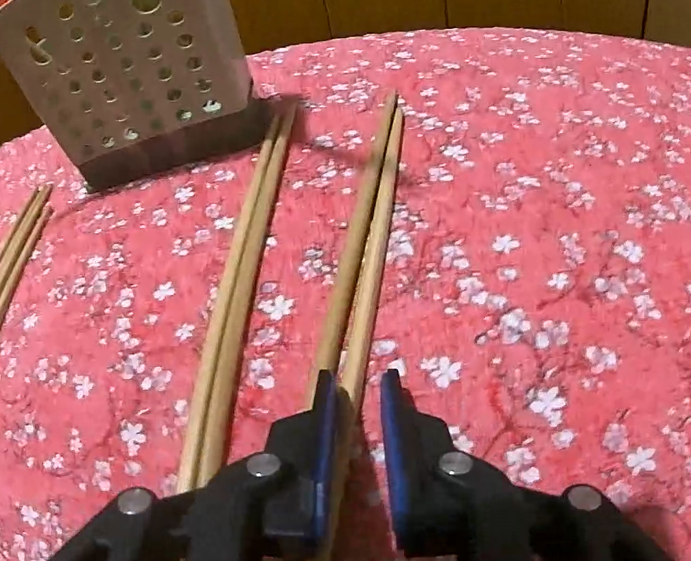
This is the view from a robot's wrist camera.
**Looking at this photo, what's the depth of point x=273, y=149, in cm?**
About 22.0 centimetres.

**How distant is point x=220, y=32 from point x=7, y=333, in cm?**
About 20.0 centimetres.

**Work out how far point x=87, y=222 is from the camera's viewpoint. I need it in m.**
About 0.222 metres.

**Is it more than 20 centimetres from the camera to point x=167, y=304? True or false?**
False.

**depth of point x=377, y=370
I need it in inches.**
About 5.4 inches.

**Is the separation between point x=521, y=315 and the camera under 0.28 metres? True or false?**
True.

